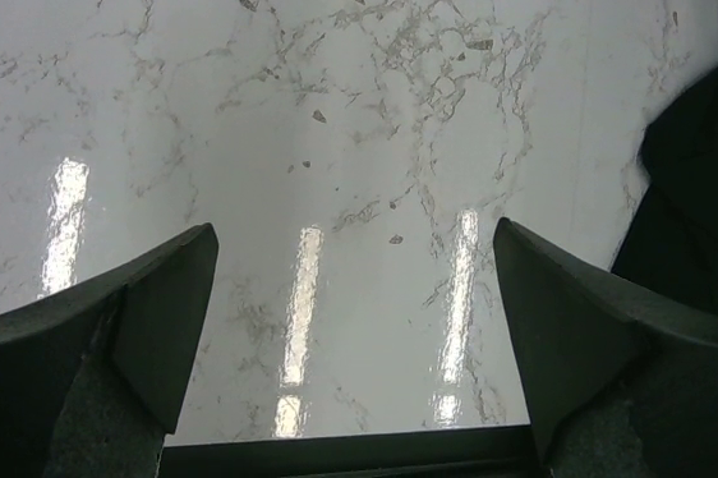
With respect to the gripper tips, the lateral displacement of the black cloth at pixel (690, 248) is 312 mm to the right.
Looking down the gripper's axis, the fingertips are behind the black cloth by 159 mm.
